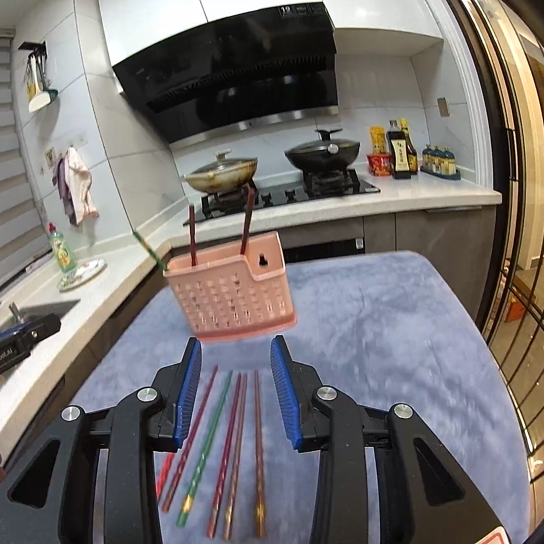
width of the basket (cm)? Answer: Around 18 cm, I'd say.
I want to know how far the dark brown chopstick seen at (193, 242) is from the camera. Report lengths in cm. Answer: That's 43 cm.
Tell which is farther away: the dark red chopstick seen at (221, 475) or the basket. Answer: The basket is the more distant one.
